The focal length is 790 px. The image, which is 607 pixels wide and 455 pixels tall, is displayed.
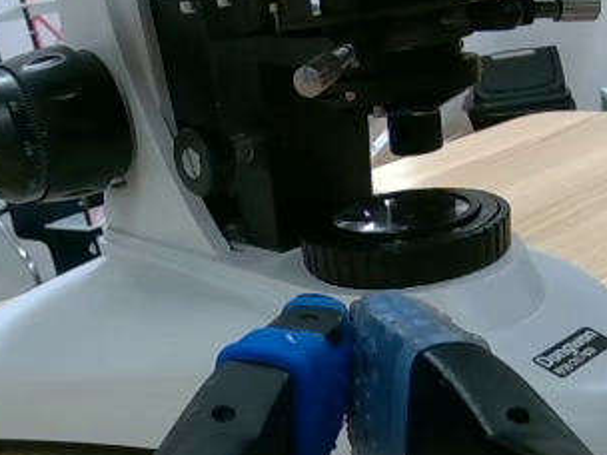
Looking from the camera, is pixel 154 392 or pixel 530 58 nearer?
pixel 154 392

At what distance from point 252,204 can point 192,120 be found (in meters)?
0.034

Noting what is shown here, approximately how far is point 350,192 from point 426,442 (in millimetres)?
175

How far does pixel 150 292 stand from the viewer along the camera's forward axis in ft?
0.947

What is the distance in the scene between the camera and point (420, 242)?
22.2cm

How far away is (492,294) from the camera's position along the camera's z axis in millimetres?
223

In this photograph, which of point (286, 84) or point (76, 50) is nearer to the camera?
point (286, 84)

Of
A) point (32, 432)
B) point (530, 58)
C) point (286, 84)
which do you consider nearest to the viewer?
point (286, 84)

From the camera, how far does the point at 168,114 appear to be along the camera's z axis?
10.95 inches

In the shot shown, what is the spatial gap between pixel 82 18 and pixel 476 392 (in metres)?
0.239

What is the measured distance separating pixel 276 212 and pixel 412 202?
44 mm

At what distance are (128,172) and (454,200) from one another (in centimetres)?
12.6

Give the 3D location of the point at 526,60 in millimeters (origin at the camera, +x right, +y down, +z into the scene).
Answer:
(601, -444, 2221)

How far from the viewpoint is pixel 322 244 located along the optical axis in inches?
9.14

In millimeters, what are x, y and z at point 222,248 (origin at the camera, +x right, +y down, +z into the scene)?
(-29, 8, 281)

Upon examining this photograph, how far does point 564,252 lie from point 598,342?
0.773 ft

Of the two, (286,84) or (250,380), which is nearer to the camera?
(250,380)

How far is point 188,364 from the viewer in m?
0.253

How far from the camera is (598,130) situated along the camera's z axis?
2.320ft

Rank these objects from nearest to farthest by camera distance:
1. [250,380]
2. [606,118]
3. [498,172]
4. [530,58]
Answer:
[250,380]
[498,172]
[606,118]
[530,58]

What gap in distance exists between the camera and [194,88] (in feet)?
0.865

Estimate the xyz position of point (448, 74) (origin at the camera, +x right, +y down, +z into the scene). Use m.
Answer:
(0.038, -0.040, 0.217)

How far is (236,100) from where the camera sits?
0.251m
